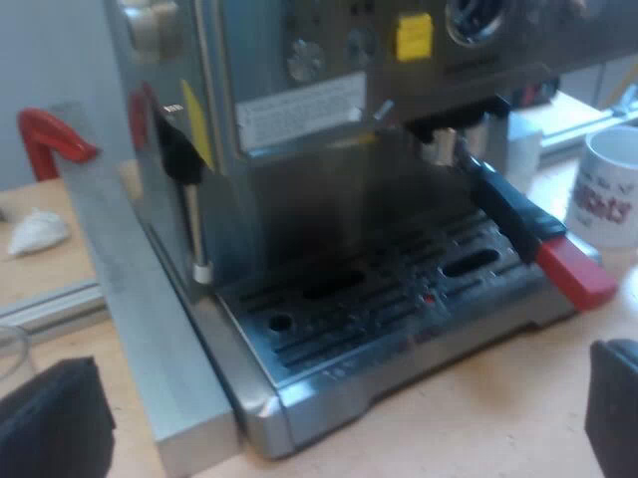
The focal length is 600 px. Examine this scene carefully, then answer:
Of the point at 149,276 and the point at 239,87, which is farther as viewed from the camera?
the point at 149,276

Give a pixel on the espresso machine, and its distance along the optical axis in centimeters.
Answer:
(299,119), 29.7 centimeters

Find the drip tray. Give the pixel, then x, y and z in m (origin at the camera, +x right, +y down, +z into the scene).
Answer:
[380,299], at (0.041, 0.035, 0.470)

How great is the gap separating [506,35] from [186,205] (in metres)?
0.231

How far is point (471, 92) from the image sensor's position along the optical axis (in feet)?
1.135

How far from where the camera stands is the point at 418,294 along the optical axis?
0.475 meters

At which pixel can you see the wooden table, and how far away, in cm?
(449, 418), 44.9 cm

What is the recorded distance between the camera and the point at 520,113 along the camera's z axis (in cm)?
83.0

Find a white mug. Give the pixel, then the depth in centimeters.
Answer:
[610, 189], 56.0 centimeters

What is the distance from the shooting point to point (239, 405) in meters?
0.404

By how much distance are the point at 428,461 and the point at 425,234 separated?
197 millimetres

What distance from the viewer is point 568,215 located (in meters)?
0.625

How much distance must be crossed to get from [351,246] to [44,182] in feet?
1.340

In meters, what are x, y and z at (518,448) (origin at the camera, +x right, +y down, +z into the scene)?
(0.135, 0.137, 0.428)

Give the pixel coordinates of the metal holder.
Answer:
(508,209)

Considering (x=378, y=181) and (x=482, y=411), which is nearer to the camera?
(x=482, y=411)

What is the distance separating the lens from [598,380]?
11.5 cm

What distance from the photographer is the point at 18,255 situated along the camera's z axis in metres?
0.608

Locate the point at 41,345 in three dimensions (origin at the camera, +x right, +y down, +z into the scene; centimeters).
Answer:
(-24.2, 7.7, 51.6)

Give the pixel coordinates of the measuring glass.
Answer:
(10, 349)

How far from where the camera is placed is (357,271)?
0.498 meters

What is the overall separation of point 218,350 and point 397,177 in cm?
20.8

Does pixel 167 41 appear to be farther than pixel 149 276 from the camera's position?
No
